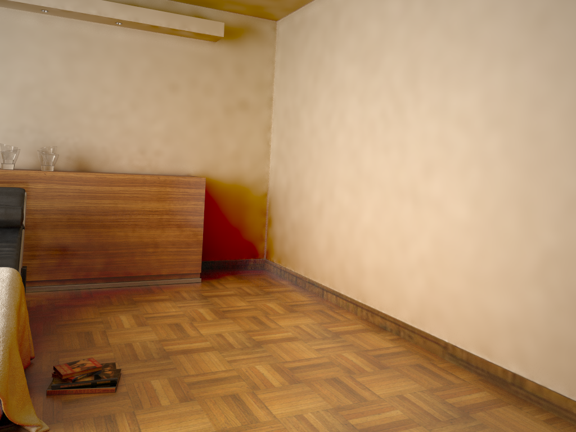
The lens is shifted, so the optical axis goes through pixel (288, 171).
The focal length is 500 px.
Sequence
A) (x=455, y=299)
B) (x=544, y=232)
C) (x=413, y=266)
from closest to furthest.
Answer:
(x=544, y=232), (x=455, y=299), (x=413, y=266)

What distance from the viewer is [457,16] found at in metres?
2.79

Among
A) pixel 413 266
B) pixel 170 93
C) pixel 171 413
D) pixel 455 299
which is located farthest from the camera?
pixel 170 93

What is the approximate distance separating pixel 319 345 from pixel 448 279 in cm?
82

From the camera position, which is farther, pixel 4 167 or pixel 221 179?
pixel 221 179

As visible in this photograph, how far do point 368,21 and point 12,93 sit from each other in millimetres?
2840

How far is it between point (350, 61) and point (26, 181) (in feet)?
8.36

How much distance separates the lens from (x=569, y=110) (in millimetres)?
2168

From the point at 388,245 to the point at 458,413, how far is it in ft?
4.08

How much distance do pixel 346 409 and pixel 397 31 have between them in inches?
90.1

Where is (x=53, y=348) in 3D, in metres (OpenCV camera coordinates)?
(-1.24, 0.93, 2.62)

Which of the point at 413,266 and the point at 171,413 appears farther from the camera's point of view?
the point at 413,266

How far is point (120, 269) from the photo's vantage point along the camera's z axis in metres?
3.94

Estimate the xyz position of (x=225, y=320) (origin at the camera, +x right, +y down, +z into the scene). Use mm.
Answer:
(-404, 973, 3232)

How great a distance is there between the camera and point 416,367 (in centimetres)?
262

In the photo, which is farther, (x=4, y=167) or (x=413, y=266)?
(x=4, y=167)

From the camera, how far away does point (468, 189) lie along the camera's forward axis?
266cm

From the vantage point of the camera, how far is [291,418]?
2.01 m

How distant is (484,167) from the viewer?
2.57 m

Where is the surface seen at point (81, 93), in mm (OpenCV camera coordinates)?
(-1742, -659, 4186)

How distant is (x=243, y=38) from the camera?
15.8 feet

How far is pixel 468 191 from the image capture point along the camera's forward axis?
266cm

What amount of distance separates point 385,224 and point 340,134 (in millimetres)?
874
